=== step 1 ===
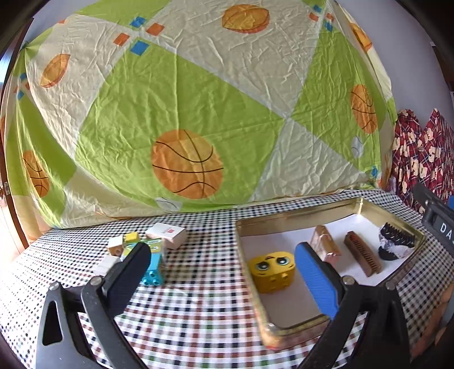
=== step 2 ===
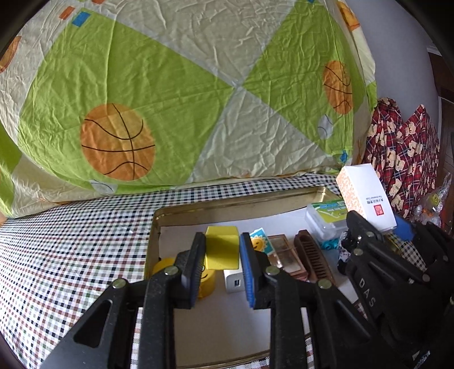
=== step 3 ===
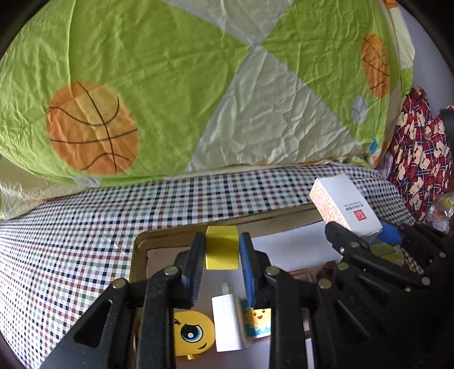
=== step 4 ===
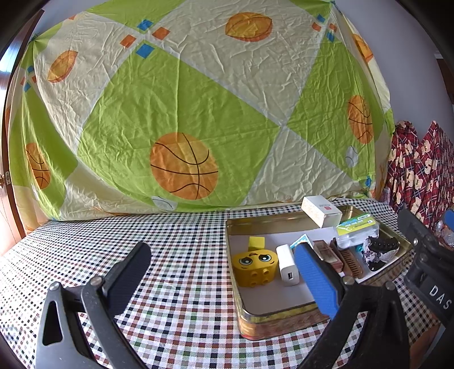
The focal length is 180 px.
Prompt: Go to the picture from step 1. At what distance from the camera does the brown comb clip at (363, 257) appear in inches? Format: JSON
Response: {"result_in": 6.8}

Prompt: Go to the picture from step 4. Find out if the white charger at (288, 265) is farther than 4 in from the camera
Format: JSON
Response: {"result": true}

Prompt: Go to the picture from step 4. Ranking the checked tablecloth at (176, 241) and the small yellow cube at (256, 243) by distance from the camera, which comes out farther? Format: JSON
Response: {"result": "checked tablecloth"}

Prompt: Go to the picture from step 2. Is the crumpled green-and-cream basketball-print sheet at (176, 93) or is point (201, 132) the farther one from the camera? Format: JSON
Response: {"result": "point (201, 132)"}

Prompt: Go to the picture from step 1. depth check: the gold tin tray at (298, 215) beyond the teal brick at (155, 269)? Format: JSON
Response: {"result": true}

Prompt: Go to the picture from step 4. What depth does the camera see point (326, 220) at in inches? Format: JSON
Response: {"result_in": 9.4}

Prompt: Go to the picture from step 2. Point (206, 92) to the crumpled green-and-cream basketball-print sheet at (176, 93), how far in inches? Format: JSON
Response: {"result_in": 2.2}

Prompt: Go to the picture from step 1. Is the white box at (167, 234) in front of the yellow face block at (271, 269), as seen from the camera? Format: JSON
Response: {"result": false}

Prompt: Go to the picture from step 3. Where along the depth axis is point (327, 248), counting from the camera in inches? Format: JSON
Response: {"result_in": 7.2}

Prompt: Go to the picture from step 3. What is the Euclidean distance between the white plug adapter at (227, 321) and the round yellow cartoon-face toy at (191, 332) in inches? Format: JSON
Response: {"result_in": 1.1}

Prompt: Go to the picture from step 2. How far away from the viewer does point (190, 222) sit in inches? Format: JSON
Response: {"result_in": 9.8}

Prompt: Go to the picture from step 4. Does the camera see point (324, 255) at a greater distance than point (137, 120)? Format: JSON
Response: {"result": false}

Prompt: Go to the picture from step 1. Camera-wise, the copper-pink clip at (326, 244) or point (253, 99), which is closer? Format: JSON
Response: {"result": "copper-pink clip at (326, 244)"}

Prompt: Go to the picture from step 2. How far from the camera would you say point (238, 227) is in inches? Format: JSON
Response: {"result_in": 10.1}

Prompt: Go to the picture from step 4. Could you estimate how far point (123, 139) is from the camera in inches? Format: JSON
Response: {"result_in": 13.7}

